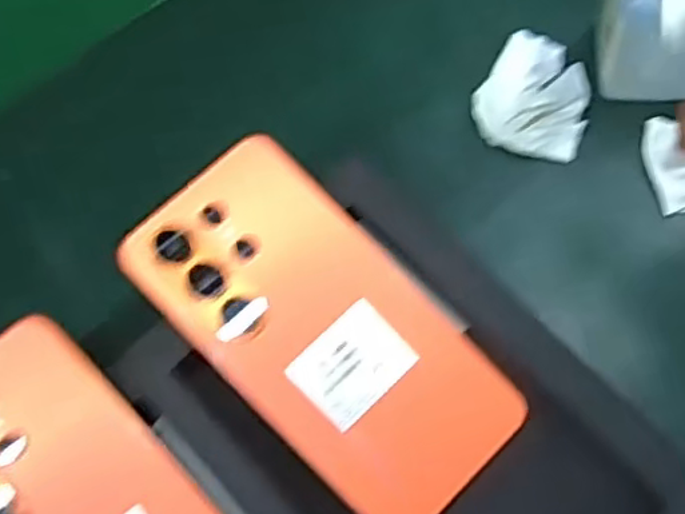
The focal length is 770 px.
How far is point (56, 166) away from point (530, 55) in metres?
0.243

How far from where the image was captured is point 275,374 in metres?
0.326

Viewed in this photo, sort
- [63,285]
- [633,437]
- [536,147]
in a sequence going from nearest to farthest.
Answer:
1. [633,437]
2. [536,147]
3. [63,285]

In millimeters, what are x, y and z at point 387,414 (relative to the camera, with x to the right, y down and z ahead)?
(20, 64, 321)

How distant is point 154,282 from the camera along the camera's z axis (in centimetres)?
33.4

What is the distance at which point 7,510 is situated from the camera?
0.326 metres

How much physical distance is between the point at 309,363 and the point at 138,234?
0.287ft

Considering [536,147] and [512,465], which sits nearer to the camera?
[512,465]

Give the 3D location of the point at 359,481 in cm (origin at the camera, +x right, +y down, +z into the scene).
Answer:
(0.9, 8.9, 31.7)

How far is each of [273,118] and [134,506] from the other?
0.192 m

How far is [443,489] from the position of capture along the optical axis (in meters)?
0.315

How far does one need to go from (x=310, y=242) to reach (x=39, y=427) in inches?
4.87

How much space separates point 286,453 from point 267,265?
7.7 cm

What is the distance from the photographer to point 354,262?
333 mm

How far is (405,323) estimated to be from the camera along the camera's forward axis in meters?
0.328

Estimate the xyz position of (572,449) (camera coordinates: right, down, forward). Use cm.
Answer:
(9.3, 7.8, 30.4)

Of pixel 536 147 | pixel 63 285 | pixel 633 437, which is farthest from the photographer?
pixel 63 285

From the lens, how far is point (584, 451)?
30.2 centimetres

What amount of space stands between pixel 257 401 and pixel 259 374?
0.034 ft

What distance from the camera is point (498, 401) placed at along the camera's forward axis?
0.319m

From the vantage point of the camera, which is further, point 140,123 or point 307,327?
point 140,123

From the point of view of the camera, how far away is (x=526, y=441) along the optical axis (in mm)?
313

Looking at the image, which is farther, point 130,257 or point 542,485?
point 130,257
